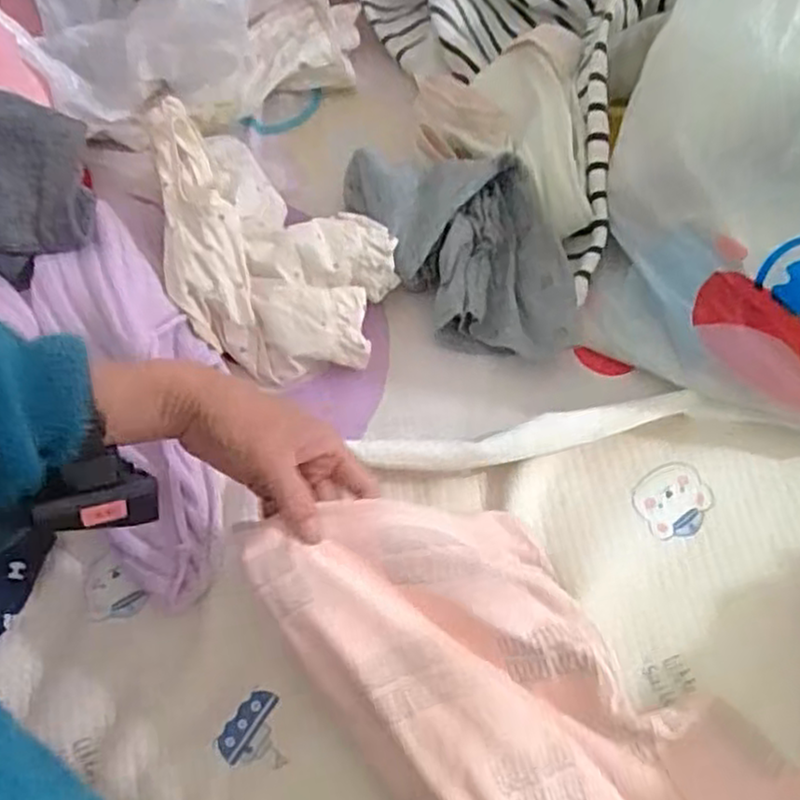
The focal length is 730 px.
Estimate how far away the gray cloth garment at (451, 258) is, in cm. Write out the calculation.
Endpoints: (367, 151), (522, 357)
True size ≈ 20.3 cm
Size in the image = √((522 - 367)² + (357 - 151)²) = 258 px
Depth = focal length × true size / size in the image = 730 × 20.3 / 258 = 57.4 cm
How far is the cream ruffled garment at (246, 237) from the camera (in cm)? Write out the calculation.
Endpoints: (142, 123), (398, 283)
True size ≈ 23.7 cm
Size in the image = √((398 - 142)² + (283 - 123)²) = 302 px
Depth = focal length × true size / size in the image = 730 × 23.7 / 302 = 57.3 cm
